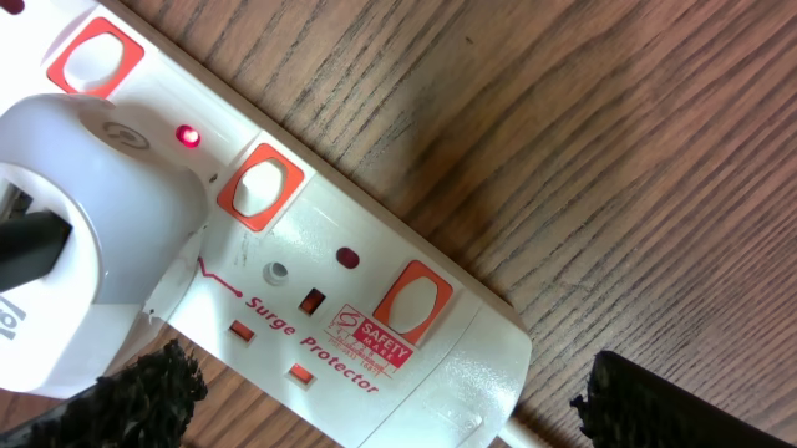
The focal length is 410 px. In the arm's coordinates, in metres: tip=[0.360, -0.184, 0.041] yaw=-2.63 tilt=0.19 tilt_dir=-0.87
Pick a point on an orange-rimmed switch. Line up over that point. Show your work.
Orange-rimmed switch: at (419, 294)
Spot straight below the gripper: (397, 322)
Offset right in the picture ~ 0.005 m
Offset up in the picture ~ 0.007 m
Picture right, in the arm's axes = (cos(yaw), sin(yaw)) = (cos(-2.63), sin(-2.63)) = (-0.872, -0.490)
Picture up, in the arm's axes = (-sin(yaw), cos(yaw)) = (0.490, -0.872)
Move = offset right * picture right + offset up * picture up = 0.005 * (-0.872, -0.490) + 0.007 * (0.490, -0.872) = (-0.001, -0.009) m
Goal = tip + move = (0.360, -0.184) + (-0.001, -0.009) = (0.359, -0.193) m
Length of the move = sqrt((-0.001)**2 + (-0.009)**2) = 0.009 m
Lined up before the move (within 0.02 m)? 0.009 < 0.02, so yes
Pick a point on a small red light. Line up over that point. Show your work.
Small red light: at (189, 137)
Spot straight below the gripper: (397, 322)
Offset right in the picture ~ -0.057 m
Offset up in the picture ~ 0.053 m
Picture right, in the arm's axes = (cos(yaw), sin(yaw)) = (cos(-2.63), sin(-2.63)) = (-0.872, -0.490)
Picture up, in the arm's axes = (-sin(yaw), cos(yaw)) = (0.490, -0.872)
Move = offset right * picture right + offset up * picture up = -0.057 * (-0.872, -0.490) + 0.053 * (0.490, -0.872) = (0.076, -0.018) m
Goal = tip + move = (0.360, -0.184) + (0.076, -0.018) = (0.436, -0.202) m
Length of the move = sqrt(0.076**2 + (-0.018)**2) = 0.078 m
Lined up before the move (within 0.02 m)? 0.078 >= 0.02, so no
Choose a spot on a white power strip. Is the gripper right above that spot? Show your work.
White power strip: at (328, 304)
Spot straight below the gripper: (397, 322)
Offset right in the picture ~ -0.020 m
Offset up in the picture ~ 0.005 m
Picture right, in the arm's axes = (cos(yaw), sin(yaw)) = (cos(-2.63), sin(-2.63)) = (-0.872, -0.490)
Picture up, in the arm's axes = (-sin(yaw), cos(yaw)) = (0.490, -0.872)
Move = offset right * picture right + offset up * picture up = -0.020 * (-0.872, -0.490) + 0.005 * (0.490, -0.872) = (0.020, 0.005) m
Goal = tip + move = (0.360, -0.184) + (0.020, 0.005) = (0.380, -0.179) m
Length of the move = sqrt(0.020**2 + 0.005**2) = 0.021 m
Lined up (within 0.02 m)? 0.021 >= 0.02, so no
